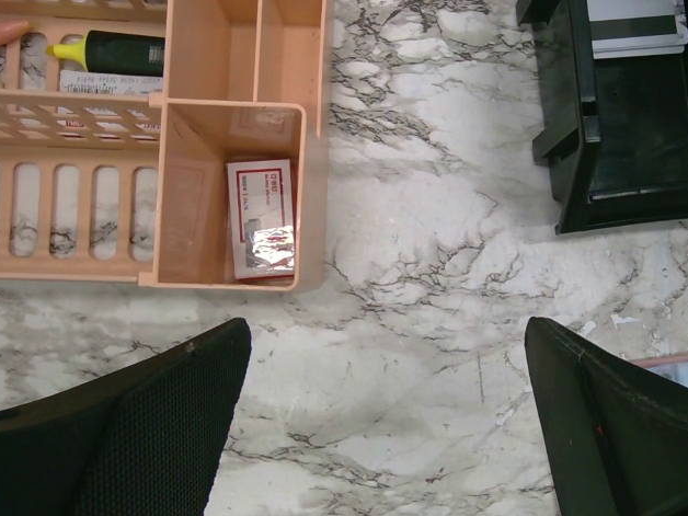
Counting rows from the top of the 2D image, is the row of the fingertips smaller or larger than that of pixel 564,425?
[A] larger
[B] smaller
B

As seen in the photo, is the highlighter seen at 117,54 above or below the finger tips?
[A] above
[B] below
A

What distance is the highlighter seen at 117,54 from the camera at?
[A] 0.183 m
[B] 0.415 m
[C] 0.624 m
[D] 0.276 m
D

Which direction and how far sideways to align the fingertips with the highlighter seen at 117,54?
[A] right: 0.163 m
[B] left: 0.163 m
B

